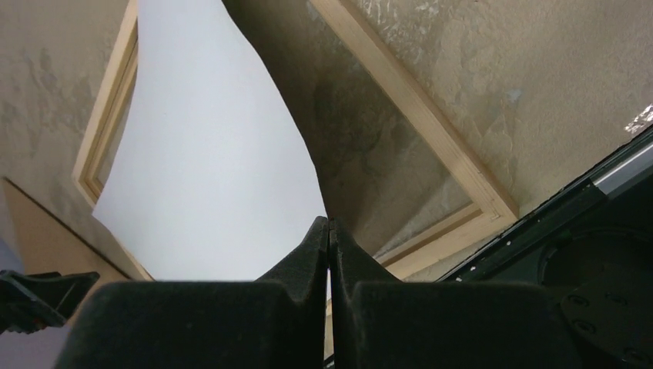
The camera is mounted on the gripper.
the surface at (584, 110) camera distance (meters): 0.184
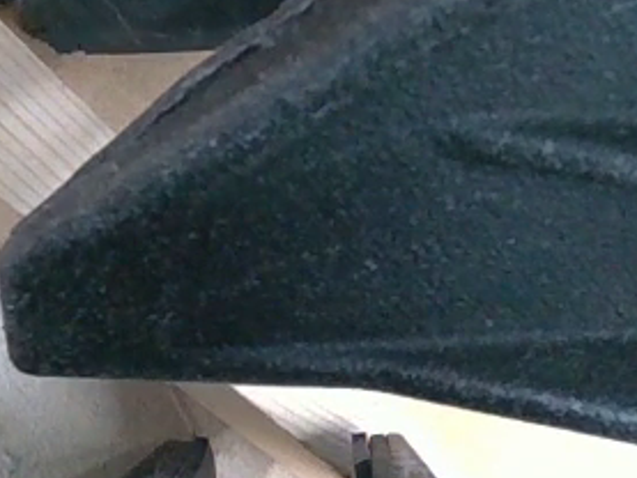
the surface at (523, 336) camera distance (meters): 0.076
